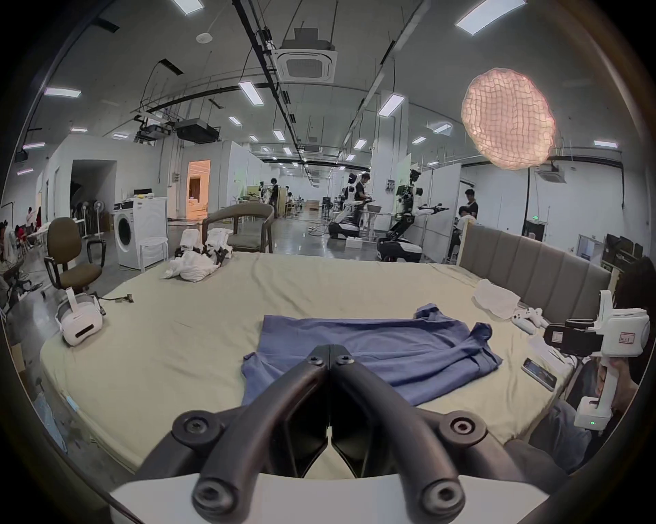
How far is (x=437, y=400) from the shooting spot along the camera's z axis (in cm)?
28.5

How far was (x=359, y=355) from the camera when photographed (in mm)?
410

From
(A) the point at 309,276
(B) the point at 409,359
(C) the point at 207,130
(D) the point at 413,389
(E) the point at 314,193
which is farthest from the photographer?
(E) the point at 314,193

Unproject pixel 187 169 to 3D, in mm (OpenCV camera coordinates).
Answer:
(-5367, -3530, 5525)

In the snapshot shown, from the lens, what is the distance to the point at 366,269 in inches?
41.18

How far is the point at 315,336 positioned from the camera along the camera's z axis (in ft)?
1.53

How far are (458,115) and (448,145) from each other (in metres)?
2.00

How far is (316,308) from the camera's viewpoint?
0.61 metres

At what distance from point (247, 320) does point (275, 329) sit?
0.10m

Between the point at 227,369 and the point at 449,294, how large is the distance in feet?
3.00

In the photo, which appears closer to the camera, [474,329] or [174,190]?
[474,329]

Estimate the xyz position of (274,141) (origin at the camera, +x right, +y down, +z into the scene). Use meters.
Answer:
(-2.377, -5.311, 7.239)

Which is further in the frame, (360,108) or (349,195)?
(360,108)

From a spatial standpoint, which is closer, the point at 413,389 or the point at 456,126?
the point at 413,389

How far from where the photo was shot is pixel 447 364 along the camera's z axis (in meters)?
0.36

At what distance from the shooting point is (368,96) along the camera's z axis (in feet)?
13.70

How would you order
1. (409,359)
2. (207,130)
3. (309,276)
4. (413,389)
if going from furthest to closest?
(207,130), (309,276), (409,359), (413,389)

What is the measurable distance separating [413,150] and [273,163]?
6.18 m

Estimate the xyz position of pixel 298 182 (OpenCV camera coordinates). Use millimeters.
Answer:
(-1245, -3398, 7665)

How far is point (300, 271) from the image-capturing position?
0.91 metres

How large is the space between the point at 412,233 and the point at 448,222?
137.6cm

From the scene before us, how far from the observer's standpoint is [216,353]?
35.9 centimetres

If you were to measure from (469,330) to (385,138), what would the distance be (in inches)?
266.58
